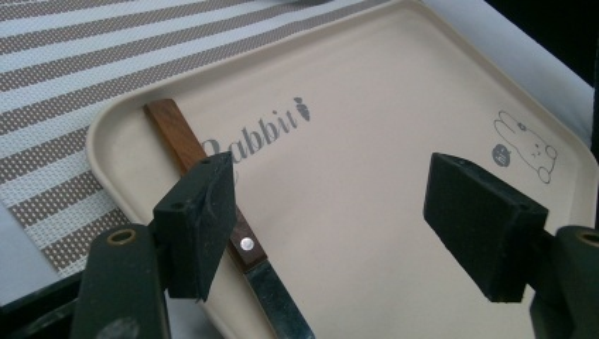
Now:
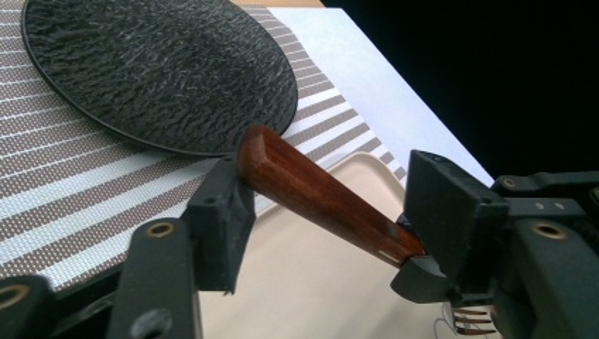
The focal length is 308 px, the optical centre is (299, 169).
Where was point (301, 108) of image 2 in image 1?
out of view
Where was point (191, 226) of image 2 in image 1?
on the gripper
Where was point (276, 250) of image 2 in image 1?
[354, 54]
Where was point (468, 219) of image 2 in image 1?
on the gripper
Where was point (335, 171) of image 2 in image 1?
[389, 12]
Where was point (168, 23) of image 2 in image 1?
out of view
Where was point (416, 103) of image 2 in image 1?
out of view
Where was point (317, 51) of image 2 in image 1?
out of view
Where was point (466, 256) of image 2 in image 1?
on the gripper
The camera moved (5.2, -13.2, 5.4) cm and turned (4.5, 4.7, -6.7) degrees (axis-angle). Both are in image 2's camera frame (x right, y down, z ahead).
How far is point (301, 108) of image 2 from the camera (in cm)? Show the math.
Same point in image 1: out of view, so can't triangulate
Depth by eye ~ 32.7 cm
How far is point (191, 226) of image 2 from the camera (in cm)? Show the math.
Same point in image 1: it moves with the camera, so can't triangulate
Depth by eye ~ 7.1 cm
